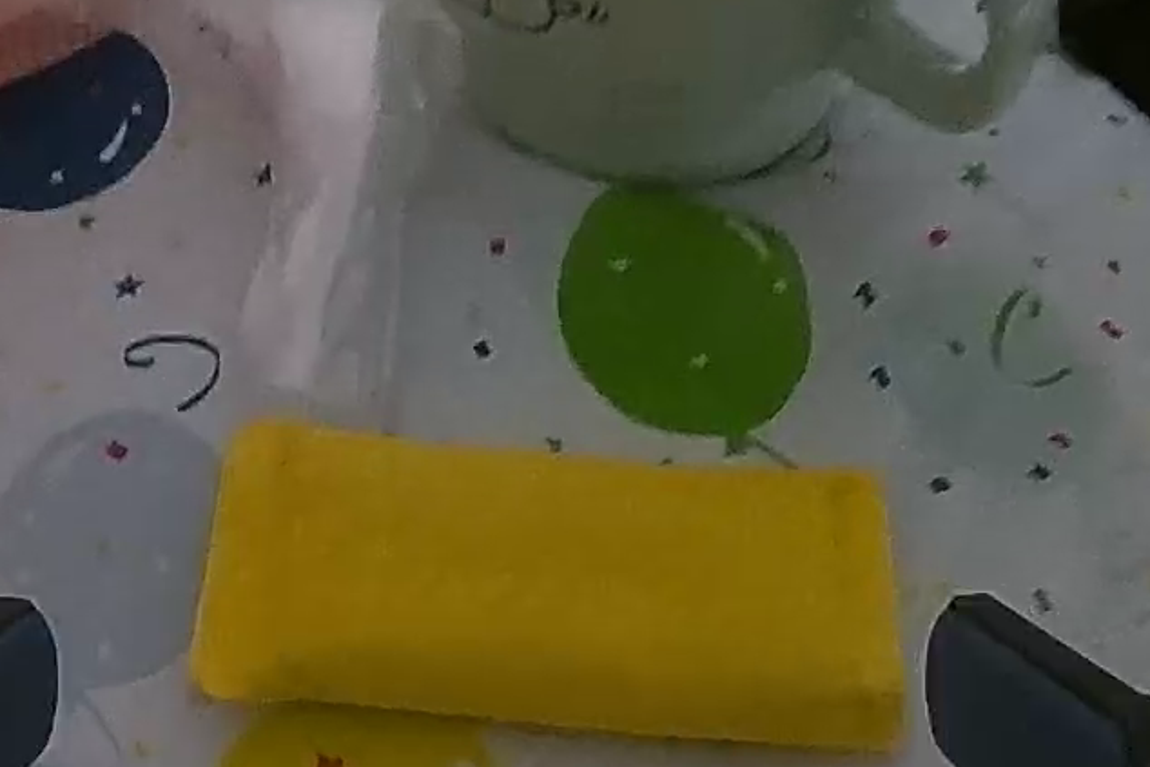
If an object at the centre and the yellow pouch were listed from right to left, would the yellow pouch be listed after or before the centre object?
after
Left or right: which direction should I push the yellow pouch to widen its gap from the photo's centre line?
left
